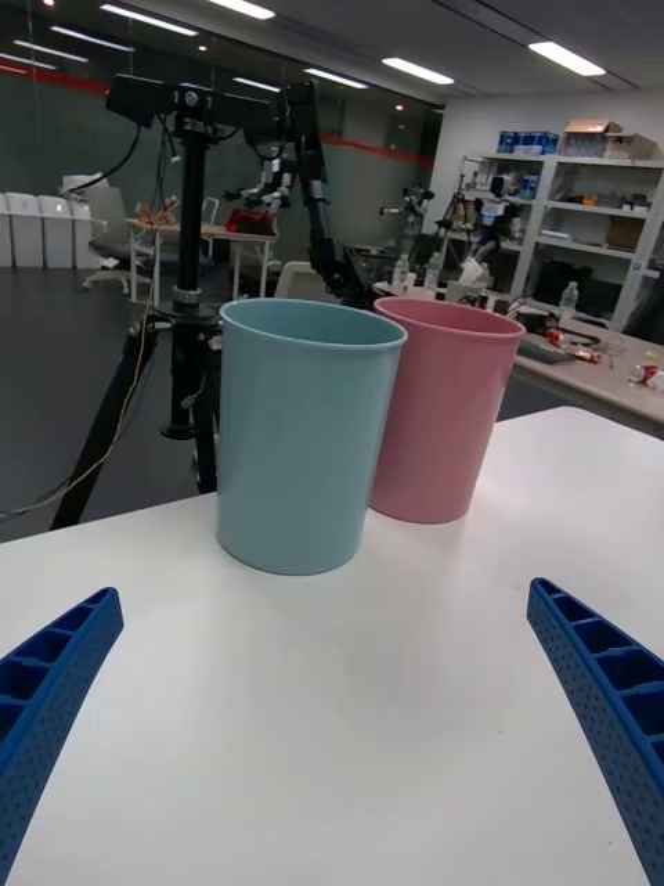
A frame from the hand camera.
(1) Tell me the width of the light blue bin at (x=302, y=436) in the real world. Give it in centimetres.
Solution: ~14.4 centimetres
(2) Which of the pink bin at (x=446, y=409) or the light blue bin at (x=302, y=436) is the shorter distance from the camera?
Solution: The light blue bin
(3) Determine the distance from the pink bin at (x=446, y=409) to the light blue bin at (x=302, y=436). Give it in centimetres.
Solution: ~18.5 centimetres
